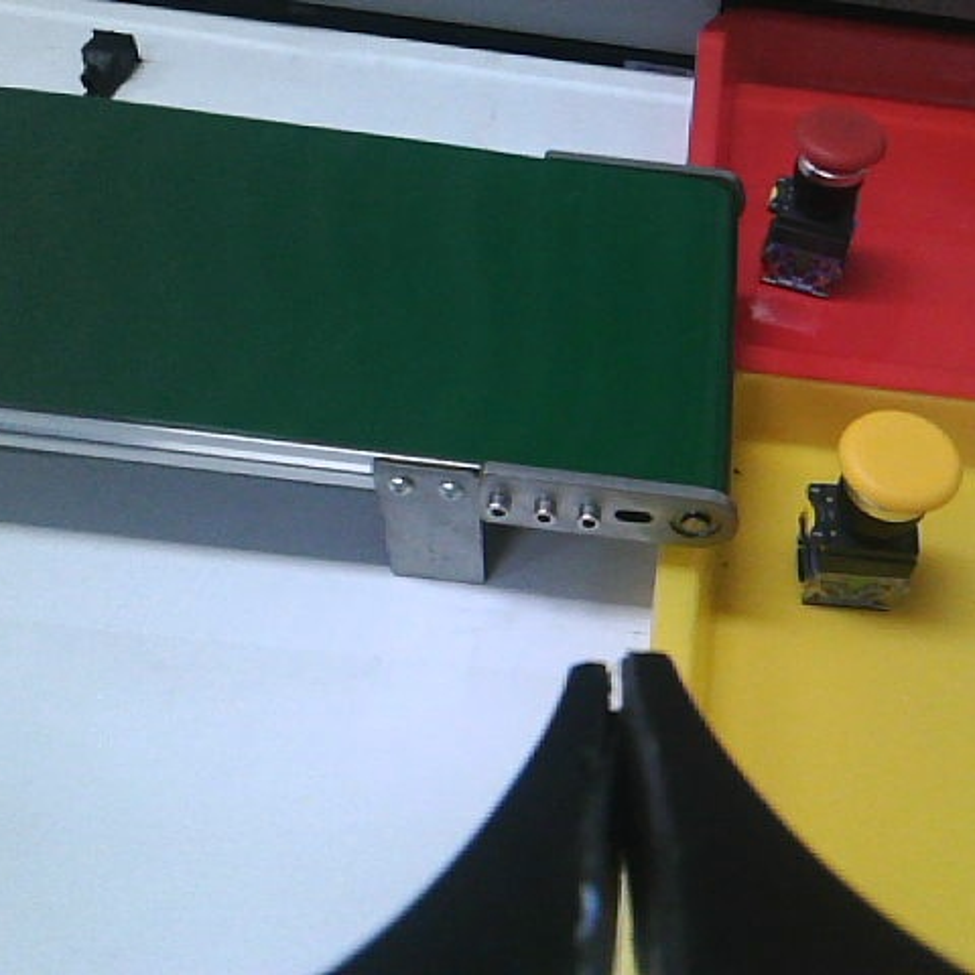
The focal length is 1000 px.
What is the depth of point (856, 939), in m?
0.063
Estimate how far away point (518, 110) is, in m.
0.526
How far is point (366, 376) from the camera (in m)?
0.323
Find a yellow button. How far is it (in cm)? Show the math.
Position in the image: (898, 462)
Edge pixels: (841, 463), (959, 463)
Apparent size = 959 − 841 = 118 px
True size ≈ 3.6 cm
Depth = focal length × true size / apparent size = 1000 × 3.6 / 118 = 30.5 cm
